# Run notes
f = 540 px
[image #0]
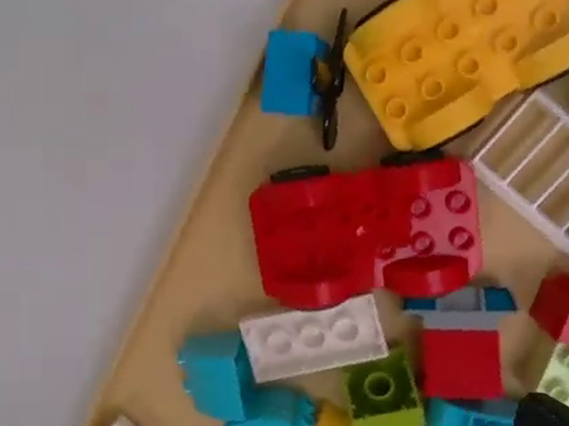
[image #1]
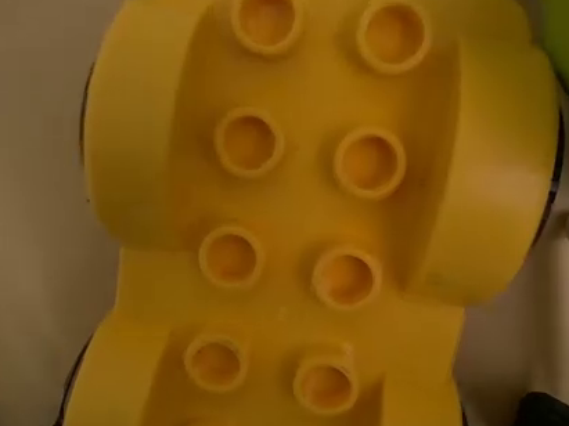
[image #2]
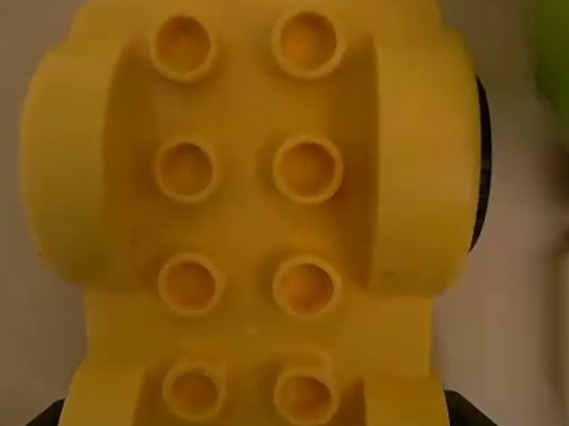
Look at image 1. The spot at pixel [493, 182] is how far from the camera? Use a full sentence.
The estimated depth of the spot at pixel [493, 182] from the camera is 2.6in.
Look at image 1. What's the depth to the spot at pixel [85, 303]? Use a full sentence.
The spot at pixel [85, 303] appears at a camera distance of 4.1in.
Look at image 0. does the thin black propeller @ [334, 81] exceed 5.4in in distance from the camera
Yes.
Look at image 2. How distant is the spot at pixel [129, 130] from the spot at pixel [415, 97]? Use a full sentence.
The direct distance between the spot at pixel [415, 97] and the spot at pixel [129, 130] works out to 1.4in.
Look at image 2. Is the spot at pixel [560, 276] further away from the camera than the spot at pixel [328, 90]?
Yes.
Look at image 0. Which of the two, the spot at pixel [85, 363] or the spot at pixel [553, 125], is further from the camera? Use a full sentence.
Of the pair the spot at pixel [85, 363] and the spot at pixel [553, 125], the one farther out is the spot at pixel [85, 363].
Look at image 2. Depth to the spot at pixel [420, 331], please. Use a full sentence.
Looking through the camera, the spot at pixel [420, 331] is about 3.0in away.
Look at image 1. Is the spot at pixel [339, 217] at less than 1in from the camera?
No.
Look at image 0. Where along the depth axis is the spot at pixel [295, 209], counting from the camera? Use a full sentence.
The spot at pixel [295, 209] has a depth from the camera of 9.3in.
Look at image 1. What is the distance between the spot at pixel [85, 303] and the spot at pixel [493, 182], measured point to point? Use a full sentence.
Measured point to point, the spot at pixel [85, 303] and the spot at pixel [493, 182] are 3.0in apart.
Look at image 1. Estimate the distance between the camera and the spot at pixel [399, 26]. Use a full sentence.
The spot at pixel [399, 26] has a depth from the camera of 2.8in.
